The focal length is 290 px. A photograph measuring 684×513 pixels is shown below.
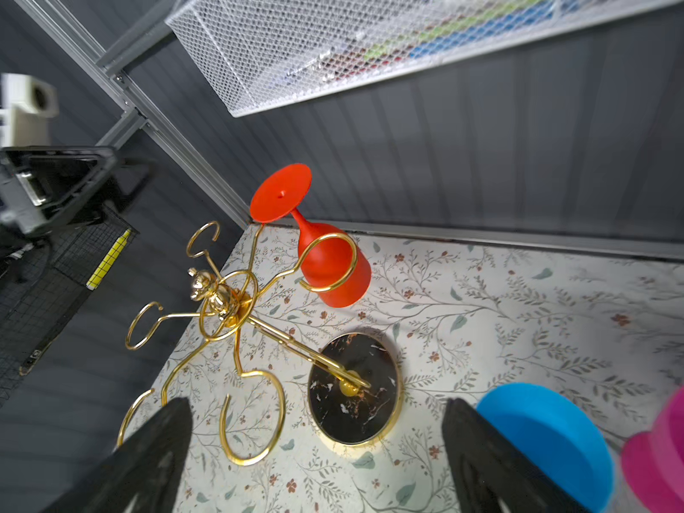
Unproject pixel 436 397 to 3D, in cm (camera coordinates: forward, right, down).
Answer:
(41.9, 12.9, 18.4)

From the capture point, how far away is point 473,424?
8.2 cm

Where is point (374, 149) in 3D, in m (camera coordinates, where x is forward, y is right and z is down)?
(0.487, 0.051, -0.169)

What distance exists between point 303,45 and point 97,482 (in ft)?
1.03

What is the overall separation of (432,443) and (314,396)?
0.18 metres

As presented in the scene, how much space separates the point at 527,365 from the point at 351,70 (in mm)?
394

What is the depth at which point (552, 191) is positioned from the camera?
427 mm

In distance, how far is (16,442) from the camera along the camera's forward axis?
0.52 metres

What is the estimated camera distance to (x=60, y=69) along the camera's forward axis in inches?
20.01

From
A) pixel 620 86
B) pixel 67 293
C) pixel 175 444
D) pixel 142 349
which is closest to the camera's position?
pixel 175 444

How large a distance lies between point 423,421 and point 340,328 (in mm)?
193

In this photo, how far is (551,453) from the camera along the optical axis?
0.28 m

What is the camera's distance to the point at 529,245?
476 millimetres

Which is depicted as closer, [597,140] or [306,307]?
[597,140]

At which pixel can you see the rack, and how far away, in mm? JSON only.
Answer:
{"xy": [229, 306], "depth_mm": 247}

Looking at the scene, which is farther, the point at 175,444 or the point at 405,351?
the point at 405,351

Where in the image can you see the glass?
[331,267]

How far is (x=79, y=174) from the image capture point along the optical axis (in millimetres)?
255

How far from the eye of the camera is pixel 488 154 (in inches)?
16.31
